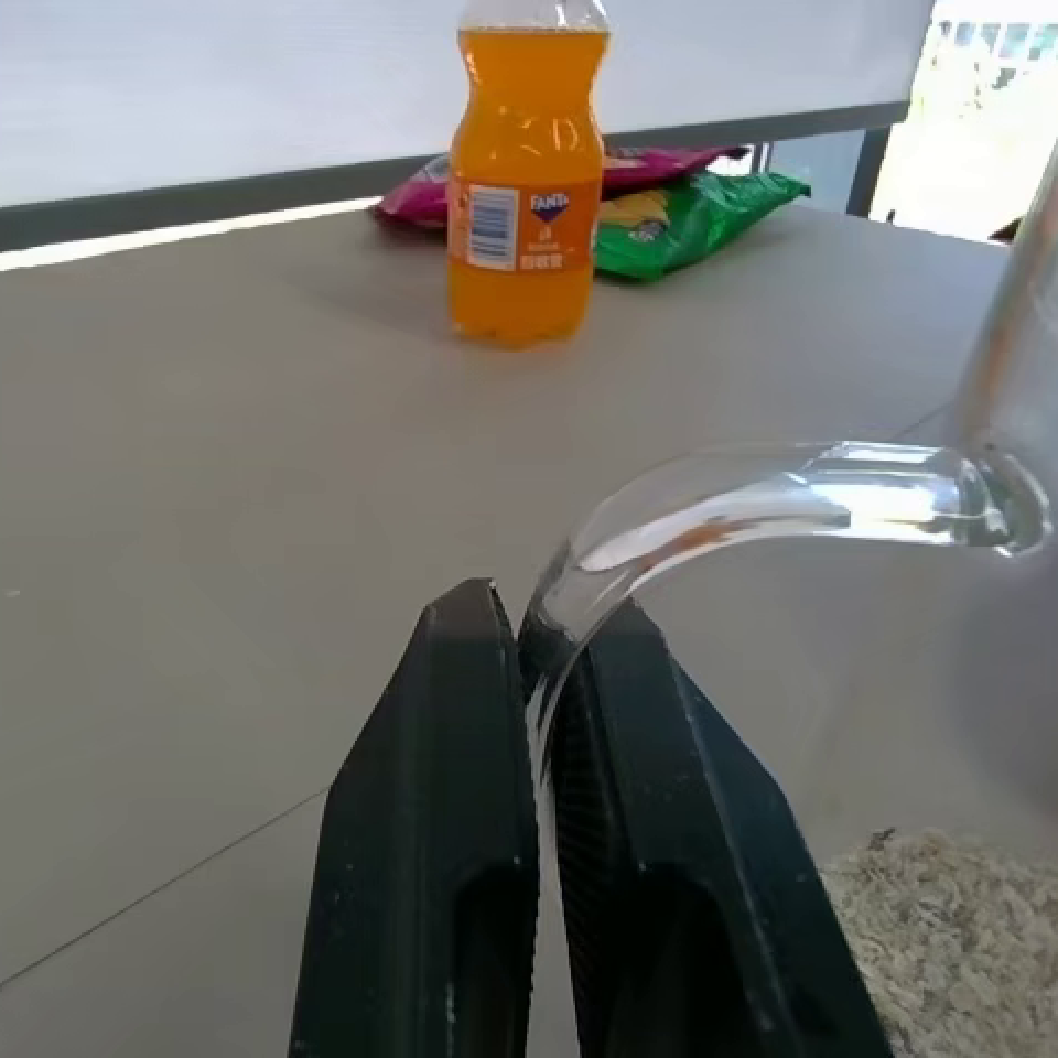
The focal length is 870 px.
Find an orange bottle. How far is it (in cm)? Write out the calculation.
Location: (523, 190)
Edges: (449, 166), (603, 177)
Span in the image = √((603 - 449)² + (177 - 166)²) = 154 px
Real span ≈ 6.2 cm
Depth = focal length × real span / span in the image = 870 × 6.2 / 154 = 35.0 cm
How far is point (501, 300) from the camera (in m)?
0.367
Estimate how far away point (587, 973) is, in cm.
6.7
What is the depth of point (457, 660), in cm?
7.4
